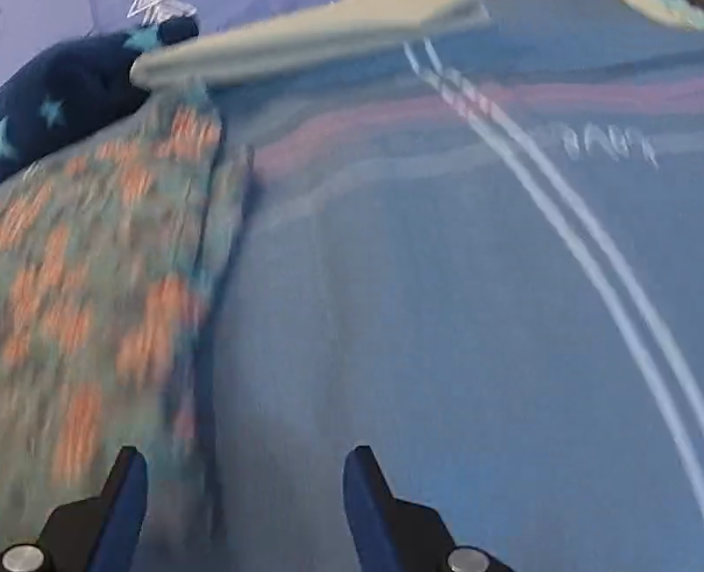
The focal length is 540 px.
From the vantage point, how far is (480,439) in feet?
0.501

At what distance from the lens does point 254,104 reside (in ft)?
1.049

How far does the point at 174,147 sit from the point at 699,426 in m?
0.297

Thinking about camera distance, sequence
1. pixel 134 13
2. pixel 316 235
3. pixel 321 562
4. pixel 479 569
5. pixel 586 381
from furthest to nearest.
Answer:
1. pixel 134 13
2. pixel 316 235
3. pixel 586 381
4. pixel 321 562
5. pixel 479 569

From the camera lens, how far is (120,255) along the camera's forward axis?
240 mm

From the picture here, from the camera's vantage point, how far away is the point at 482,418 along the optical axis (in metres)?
0.157

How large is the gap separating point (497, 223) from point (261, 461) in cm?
12.8

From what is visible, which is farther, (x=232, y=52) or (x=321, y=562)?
(x=232, y=52)

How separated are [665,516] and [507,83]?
24.5 cm

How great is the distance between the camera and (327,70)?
1.045 feet

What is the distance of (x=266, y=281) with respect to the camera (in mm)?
211

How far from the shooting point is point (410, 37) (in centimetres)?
30.7

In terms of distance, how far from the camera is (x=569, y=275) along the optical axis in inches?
7.46

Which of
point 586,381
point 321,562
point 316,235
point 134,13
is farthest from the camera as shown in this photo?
point 134,13

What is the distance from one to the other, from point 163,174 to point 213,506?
18.8cm

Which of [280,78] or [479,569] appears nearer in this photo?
[479,569]

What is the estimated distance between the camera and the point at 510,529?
5.32 inches

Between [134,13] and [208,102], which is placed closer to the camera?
[208,102]

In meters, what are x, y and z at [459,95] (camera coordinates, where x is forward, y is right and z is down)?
(0.287, 0.064, -0.106)

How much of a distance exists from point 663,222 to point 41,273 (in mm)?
312

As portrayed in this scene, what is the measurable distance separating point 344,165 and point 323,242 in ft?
0.174

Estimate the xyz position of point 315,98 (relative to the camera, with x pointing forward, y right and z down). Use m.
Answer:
(0.308, -0.019, -0.112)

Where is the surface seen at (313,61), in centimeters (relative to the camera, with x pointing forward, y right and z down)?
(31.3, -1.9, -13.9)
